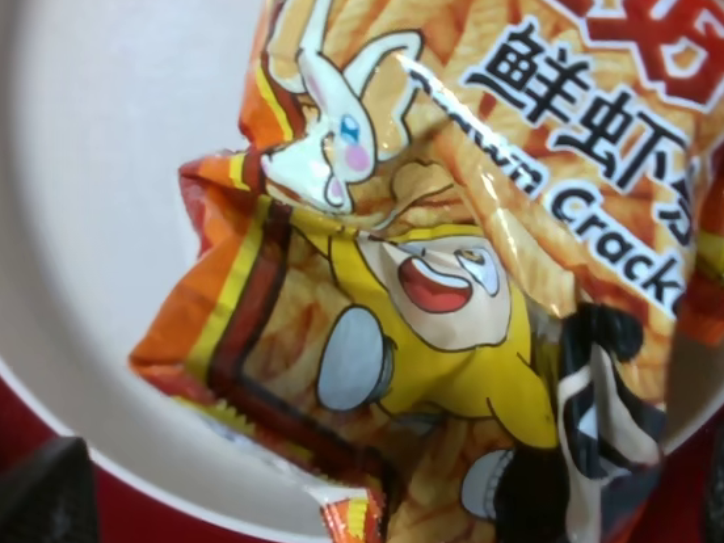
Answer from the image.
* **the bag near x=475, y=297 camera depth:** 18.2 cm
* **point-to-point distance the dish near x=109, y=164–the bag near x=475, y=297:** 10.4 cm
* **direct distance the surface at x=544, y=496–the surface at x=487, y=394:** 3.2 cm
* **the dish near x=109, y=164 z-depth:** 21.3 cm
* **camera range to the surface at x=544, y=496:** 15.3 cm
